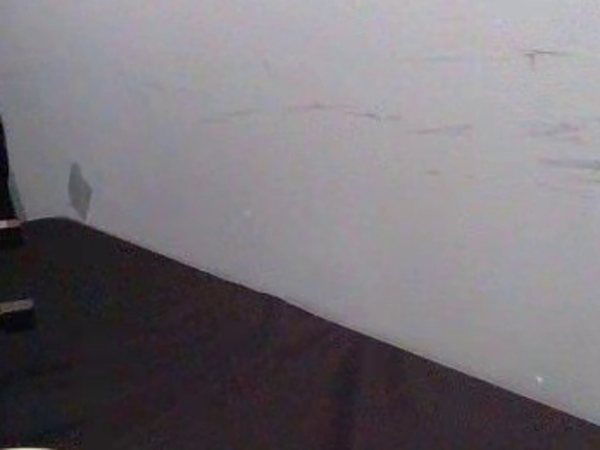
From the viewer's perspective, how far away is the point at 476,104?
42.5cm

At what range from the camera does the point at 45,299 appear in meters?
0.67

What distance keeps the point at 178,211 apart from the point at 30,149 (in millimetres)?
347

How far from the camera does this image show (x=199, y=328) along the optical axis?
0.57m

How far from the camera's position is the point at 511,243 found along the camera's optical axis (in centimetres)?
43.6

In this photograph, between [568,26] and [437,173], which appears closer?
[568,26]

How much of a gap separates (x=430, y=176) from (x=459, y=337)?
0.12 metres

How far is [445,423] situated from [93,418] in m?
0.24

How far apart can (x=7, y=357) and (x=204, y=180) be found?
24.1cm

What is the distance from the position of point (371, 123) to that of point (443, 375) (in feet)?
0.60

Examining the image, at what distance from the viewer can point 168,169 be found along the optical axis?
70.1cm

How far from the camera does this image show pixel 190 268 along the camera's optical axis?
27.69 inches

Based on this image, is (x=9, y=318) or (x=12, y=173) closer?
(x=9, y=318)

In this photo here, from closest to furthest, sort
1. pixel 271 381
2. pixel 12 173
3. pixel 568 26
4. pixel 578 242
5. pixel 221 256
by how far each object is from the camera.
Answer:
pixel 568 26 → pixel 578 242 → pixel 271 381 → pixel 221 256 → pixel 12 173

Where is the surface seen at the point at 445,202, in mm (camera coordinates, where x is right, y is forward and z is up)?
(97, 463, 14)

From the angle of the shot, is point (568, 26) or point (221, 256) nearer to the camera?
point (568, 26)

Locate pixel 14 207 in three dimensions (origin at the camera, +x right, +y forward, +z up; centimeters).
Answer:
(-44.5, 104.8, 2.6)

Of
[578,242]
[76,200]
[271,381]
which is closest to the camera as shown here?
[578,242]

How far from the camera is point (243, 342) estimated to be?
1.782ft

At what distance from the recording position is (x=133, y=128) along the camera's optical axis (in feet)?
2.37

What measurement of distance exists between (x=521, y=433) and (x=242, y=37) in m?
0.36

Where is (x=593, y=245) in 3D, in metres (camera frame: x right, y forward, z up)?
(0.168, 0.396, -0.013)

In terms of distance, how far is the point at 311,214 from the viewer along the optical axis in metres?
0.56
